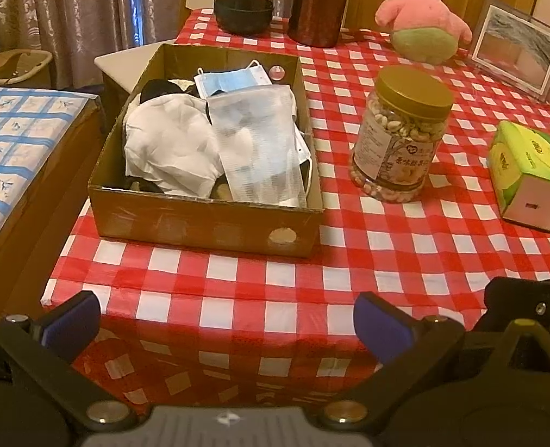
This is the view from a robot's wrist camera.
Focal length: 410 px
How far does the camera sit from the spot at (141, 306)? Roughly is fine. Use a full sentence. In this image, the depth of the spot at (141, 306) is roughly 13 inches.
How far does the camera sit from the spot at (340, 148)? Roughly is fine. Use a full sentence. In this image, the depth of the spot at (340, 148) is roughly 21 inches.
How far does the camera sit from the spot at (12, 436)? Roughly is fine. Use a full sentence. In this image, the depth of the spot at (12, 436) is roughly 2 inches.
How far does the camera sit from the spot at (72, 81)? Roughly is fine. Use a full sentence. In this image, the depth of the spot at (72, 81) is roughly 73 inches.
How far does the camera sit from the spot at (89, 105)? Roughly is fine. Use a full sentence. In this image, the depth of the spot at (89, 105) is roughly 41 inches.
How far does the camera sit from the spot at (310, 147)? Roughly is fine. Use a full sentence. In this image, the depth of the spot at (310, 147) is roughly 17 inches.
Report the depth value at the spot at (143, 294). Roughly is fine. Use a full sentence. From the lens, the spot at (143, 294) is about 13 inches away.
